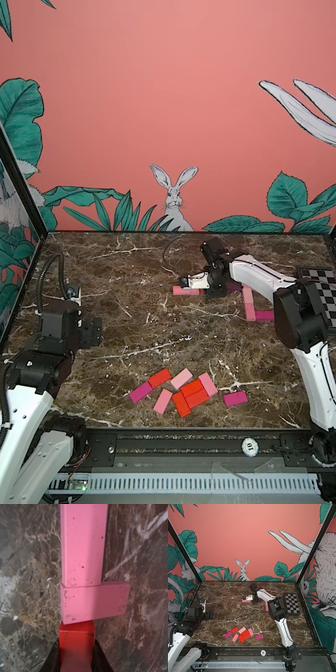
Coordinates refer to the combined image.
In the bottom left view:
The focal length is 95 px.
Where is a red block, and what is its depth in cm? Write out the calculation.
Position in the image: (77, 634)
Edge pixels: (59, 646), (94, 646)
Size in the image = 94 - 59 = 35 px
Real size ≈ 2.9 cm
Depth = focal length * real size / size in the image = 95 * 2.9 / 35 = 7.9 cm
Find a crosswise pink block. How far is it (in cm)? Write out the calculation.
Position in the image: (94, 603)
Edge pixels: (94, 586), (96, 619)
Size in the image = sqrt((96 - 94)^2 + (619 - 586)^2) = 33 px
Real size ≈ 2.9 cm
Depth = focal length * real size / size in the image = 95 * 2.9 / 33 = 8.3 cm
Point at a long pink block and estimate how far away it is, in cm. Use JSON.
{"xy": [84, 544], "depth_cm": 6.4}
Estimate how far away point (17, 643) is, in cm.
8.4
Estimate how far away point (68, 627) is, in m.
0.076
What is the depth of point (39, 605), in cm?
8.1
